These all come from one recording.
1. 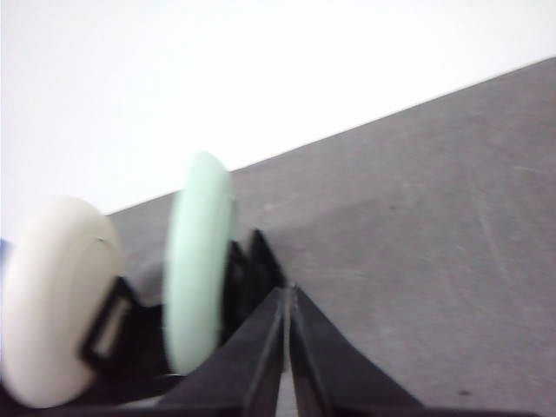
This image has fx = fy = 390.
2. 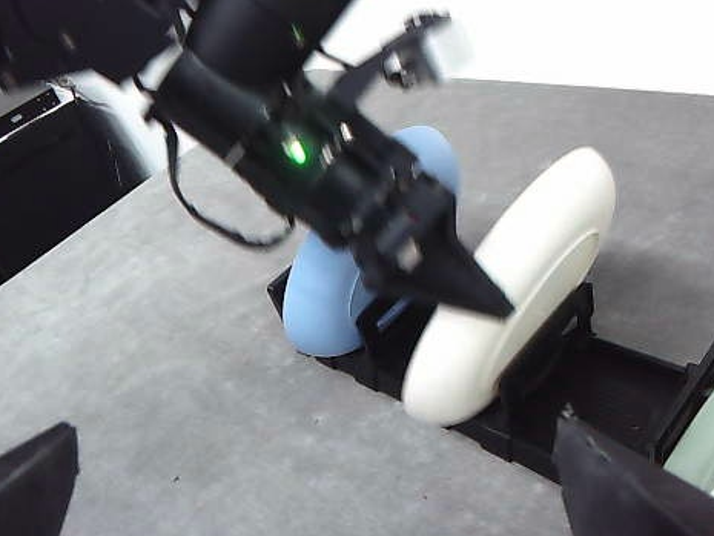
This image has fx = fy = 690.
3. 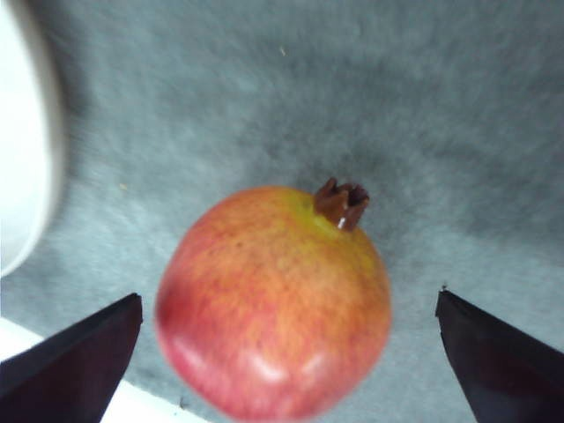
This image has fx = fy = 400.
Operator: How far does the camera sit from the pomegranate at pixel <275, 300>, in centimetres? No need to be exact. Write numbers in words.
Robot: eleven centimetres
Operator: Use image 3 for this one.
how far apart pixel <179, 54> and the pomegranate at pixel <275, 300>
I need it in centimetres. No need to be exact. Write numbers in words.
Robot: twelve centimetres
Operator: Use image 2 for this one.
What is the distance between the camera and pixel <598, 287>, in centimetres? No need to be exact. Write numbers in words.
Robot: fifty-eight centimetres
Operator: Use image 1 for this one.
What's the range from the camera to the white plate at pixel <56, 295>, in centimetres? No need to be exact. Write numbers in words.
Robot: thirty-four centimetres
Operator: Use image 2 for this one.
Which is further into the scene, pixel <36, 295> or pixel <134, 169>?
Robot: pixel <134, 169>
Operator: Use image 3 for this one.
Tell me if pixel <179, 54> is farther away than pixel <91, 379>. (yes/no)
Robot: yes
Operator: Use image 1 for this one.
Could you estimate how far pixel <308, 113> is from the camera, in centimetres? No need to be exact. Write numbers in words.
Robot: seventy-three centimetres
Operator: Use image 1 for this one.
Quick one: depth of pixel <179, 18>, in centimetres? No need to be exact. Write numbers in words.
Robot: sixty-five centimetres
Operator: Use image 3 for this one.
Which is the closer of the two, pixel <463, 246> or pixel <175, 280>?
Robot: pixel <175, 280>
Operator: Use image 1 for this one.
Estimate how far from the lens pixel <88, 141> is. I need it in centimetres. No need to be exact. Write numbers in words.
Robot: seventy-six centimetres
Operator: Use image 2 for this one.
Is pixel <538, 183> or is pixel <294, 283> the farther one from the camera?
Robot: pixel <294, 283>
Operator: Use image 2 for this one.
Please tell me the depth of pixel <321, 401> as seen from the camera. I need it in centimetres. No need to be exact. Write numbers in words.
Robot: fifty-seven centimetres
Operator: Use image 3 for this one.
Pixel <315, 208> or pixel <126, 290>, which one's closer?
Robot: pixel <315, 208>
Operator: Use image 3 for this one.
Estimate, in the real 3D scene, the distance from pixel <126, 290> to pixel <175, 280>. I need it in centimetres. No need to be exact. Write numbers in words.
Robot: twelve centimetres
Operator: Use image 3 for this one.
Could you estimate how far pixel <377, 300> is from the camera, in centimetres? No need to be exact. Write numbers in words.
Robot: twelve centimetres
